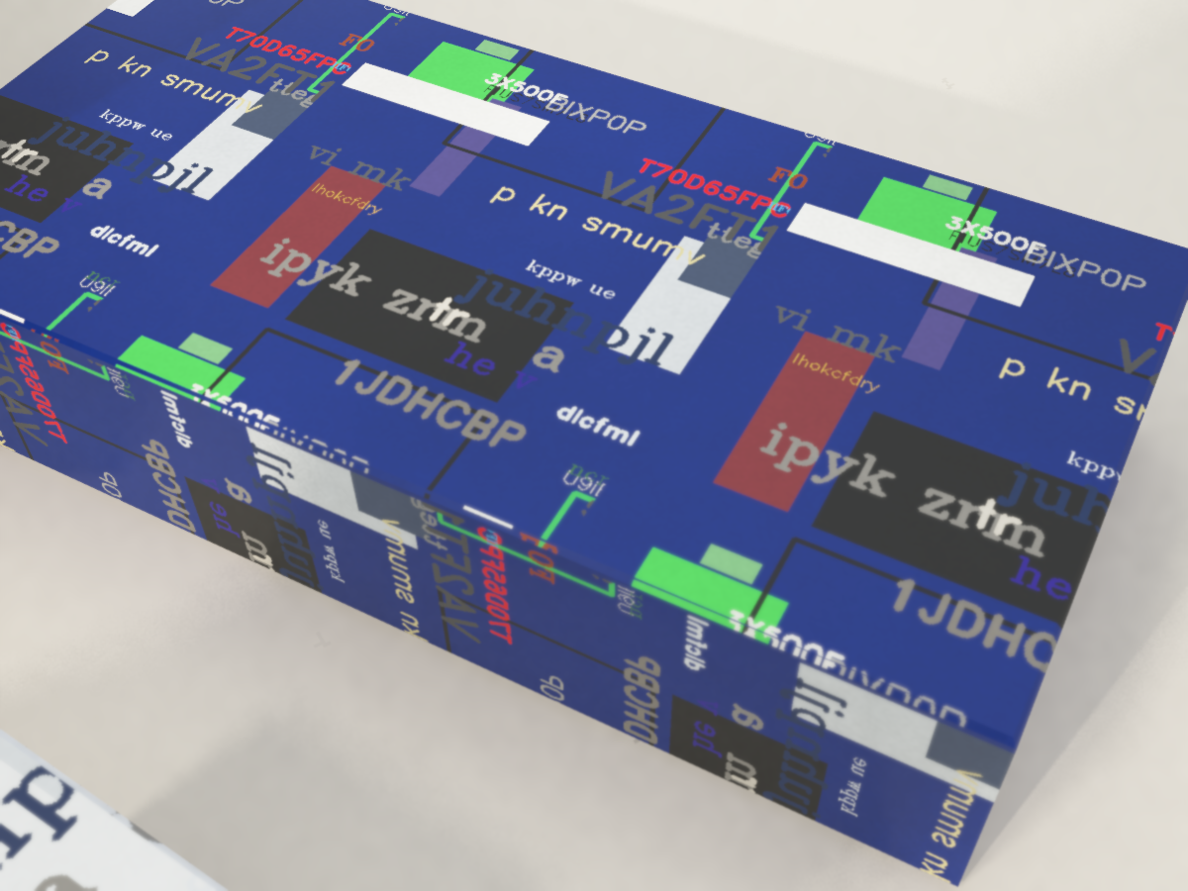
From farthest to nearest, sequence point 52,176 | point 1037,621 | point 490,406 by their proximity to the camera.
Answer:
point 52,176 → point 490,406 → point 1037,621

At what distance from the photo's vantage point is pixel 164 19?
0.832 ft

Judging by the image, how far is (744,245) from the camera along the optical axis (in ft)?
0.700

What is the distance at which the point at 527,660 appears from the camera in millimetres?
201

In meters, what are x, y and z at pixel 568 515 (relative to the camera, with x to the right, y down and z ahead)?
(-0.003, 0.009, 0.181)

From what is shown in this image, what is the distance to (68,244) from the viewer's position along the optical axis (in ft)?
0.706

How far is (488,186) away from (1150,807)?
130 mm

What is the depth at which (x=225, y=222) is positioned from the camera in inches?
8.59

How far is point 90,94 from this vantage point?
0.786 feet

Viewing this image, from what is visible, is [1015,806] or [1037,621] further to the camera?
[1015,806]

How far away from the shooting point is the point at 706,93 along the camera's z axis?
300mm

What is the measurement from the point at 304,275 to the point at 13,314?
0.135ft

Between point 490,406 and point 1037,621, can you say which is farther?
point 490,406

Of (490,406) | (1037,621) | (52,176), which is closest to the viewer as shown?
(1037,621)

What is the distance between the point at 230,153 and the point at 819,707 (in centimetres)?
12.7

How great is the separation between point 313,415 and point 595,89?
3.18 inches

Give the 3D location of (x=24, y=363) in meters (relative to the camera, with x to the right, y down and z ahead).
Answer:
(-0.084, -0.012, 0.213)

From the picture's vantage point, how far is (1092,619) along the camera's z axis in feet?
0.705

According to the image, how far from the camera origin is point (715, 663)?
0.178 m

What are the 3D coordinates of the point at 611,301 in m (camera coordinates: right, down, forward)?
(0.002, -0.020, 0.206)

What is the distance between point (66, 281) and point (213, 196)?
2.6 cm

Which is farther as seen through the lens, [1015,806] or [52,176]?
[52,176]
